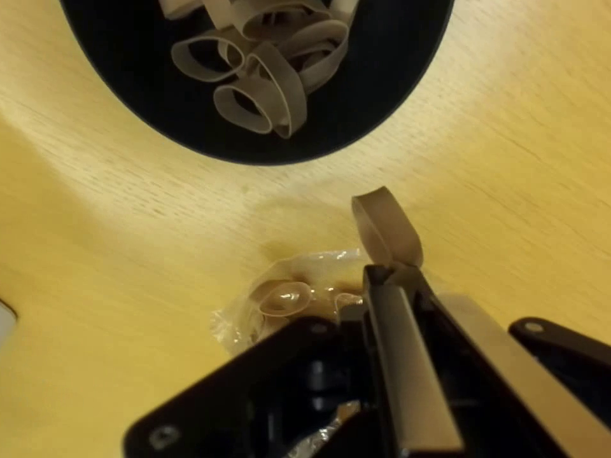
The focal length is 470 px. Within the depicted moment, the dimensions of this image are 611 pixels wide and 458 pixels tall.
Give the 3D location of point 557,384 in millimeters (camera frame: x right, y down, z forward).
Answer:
(49, 30, 90)

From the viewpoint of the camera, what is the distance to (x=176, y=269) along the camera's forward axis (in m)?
0.370

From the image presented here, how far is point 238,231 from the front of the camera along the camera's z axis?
34.7cm

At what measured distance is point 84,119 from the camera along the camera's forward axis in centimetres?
30.8

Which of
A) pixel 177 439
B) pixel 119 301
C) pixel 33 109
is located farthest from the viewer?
pixel 119 301

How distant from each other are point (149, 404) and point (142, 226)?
0.695 ft

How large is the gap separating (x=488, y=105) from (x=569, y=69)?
4.7 centimetres

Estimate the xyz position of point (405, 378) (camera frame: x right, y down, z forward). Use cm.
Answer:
(2.0, 3.0, 9.2)

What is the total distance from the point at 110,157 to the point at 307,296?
6.78 inches

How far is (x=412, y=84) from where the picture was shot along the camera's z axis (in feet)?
0.702

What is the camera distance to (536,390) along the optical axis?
89 mm

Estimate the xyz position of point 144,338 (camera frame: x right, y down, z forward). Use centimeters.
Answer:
(-14.3, 9.7, 41.4)

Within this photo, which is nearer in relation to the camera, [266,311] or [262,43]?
[262,43]

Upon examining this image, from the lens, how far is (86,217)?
349 millimetres

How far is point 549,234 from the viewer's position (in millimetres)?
331

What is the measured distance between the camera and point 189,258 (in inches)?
14.32

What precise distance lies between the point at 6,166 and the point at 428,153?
0.292m

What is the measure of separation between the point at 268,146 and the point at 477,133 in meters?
0.139

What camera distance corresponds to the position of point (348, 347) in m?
0.121

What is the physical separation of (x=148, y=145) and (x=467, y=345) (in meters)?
0.264

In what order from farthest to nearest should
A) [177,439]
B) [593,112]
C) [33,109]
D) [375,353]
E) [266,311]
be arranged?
[266,311], [33,109], [593,112], [375,353], [177,439]

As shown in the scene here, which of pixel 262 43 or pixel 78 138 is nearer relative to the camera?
pixel 262 43

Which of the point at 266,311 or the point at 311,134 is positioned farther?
the point at 266,311
